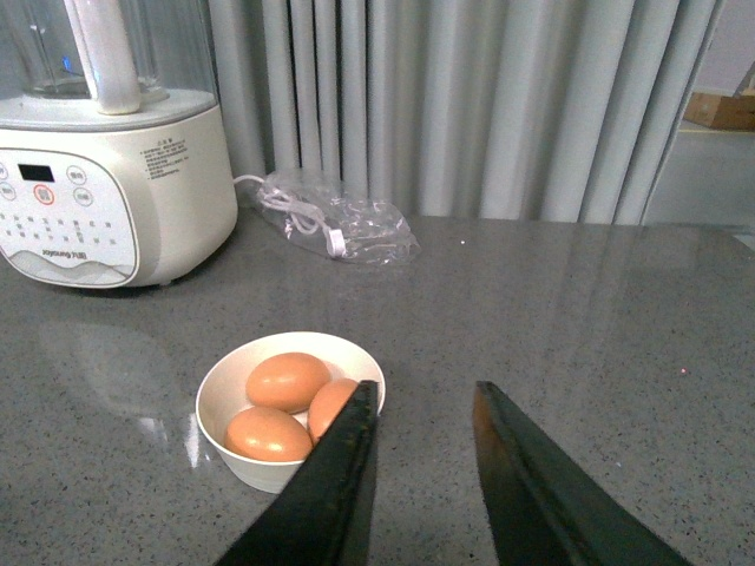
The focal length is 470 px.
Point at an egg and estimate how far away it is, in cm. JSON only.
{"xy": [263, 433], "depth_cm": 27.4}
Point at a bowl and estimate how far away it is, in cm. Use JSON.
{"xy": [221, 397], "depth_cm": 31.3}
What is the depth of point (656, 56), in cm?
55.4
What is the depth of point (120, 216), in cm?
40.7
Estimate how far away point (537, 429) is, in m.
0.082
